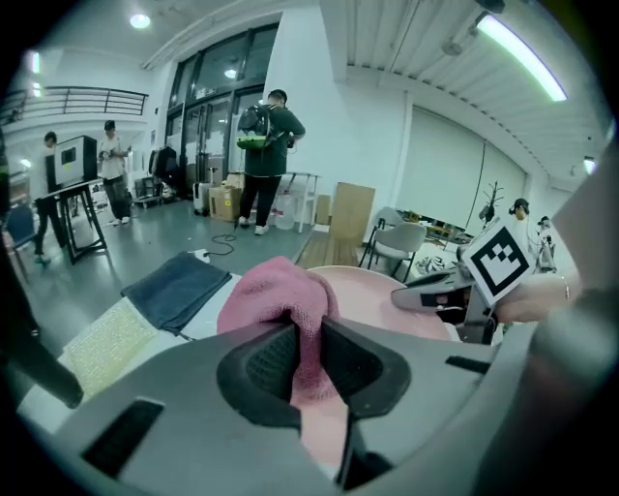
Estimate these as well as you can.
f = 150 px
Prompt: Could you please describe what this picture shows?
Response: A gripper holds a pink cloth over a table with other folded cloths, in a large bright room where several people are standing.

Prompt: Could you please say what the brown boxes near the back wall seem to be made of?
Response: Cardboard

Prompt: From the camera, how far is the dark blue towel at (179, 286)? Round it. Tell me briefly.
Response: Estimated at 0.2 metres.

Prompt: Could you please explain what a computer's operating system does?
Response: It manages the computer's hardware and lets other programs run.

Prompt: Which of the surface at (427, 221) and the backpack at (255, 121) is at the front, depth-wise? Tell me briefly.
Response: The backpack at (255, 121), it seems.

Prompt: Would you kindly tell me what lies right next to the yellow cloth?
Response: A dark folded cloth

